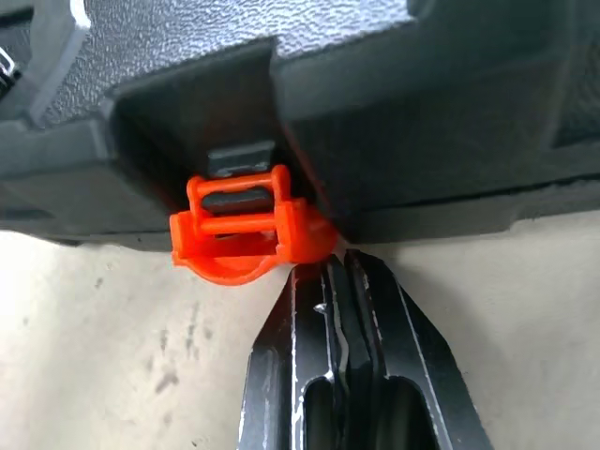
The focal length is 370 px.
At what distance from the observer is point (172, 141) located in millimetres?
71

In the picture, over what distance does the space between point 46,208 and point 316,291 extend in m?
0.068

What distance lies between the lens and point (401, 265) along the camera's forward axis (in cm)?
9.3

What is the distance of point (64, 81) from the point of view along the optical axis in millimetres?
74

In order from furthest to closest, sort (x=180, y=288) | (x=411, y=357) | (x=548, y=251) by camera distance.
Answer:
1. (x=180, y=288)
2. (x=548, y=251)
3. (x=411, y=357)

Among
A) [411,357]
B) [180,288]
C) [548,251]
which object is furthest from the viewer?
[180,288]

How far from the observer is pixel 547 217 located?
0.083m

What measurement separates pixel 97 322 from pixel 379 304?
108mm

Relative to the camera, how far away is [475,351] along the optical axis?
80 millimetres

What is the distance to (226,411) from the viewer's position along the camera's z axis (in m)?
0.101

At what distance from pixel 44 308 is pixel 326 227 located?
0.419 feet

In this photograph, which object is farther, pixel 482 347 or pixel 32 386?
pixel 32 386

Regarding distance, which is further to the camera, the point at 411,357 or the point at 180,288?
the point at 180,288

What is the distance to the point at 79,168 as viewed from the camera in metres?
0.068

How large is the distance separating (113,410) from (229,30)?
0.115 metres

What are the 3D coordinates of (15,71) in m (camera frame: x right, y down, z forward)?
(-0.066, -0.036, 0.085)

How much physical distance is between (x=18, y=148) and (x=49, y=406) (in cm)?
9.7

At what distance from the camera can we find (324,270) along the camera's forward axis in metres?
0.081

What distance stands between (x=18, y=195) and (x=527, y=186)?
104mm

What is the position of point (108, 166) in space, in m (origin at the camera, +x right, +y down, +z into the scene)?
(-0.034, -0.011, 0.066)

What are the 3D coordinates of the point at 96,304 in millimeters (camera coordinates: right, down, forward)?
(-74, 29, 134)

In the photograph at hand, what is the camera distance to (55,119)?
2.69 inches
